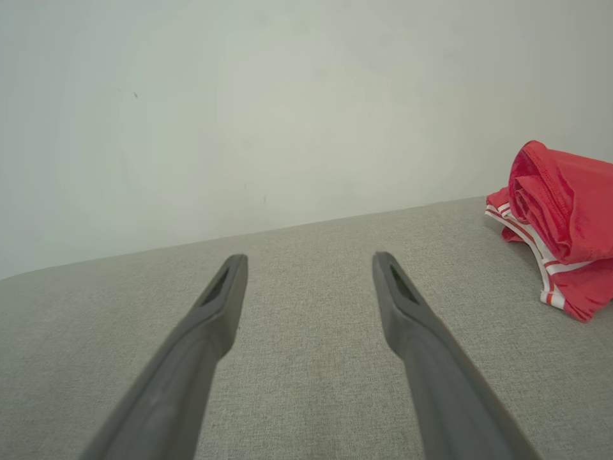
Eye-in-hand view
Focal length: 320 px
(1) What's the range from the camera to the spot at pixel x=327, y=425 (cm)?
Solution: I'd say 19.3 centimetres.
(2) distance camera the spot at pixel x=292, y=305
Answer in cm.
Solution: It's roughly 30.1 centimetres from the lens.
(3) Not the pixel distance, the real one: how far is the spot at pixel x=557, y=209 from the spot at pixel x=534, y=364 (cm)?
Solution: ~13.9 centimetres
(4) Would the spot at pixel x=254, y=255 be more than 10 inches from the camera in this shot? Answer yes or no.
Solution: Yes.
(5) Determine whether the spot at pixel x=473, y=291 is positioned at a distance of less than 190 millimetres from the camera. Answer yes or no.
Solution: No.
